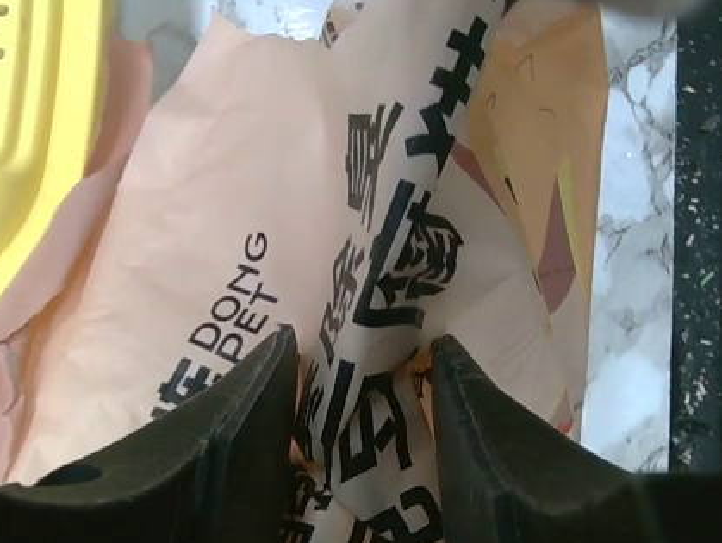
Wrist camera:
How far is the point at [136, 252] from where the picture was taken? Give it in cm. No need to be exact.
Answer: 17 cm.
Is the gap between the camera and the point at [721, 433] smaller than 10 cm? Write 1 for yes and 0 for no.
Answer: 0
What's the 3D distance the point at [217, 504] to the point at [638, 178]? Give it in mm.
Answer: 260 mm.
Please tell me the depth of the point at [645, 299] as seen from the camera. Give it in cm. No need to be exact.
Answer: 28 cm.
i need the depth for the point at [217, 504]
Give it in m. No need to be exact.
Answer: 0.08 m.
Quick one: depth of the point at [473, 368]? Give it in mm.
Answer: 123 mm.
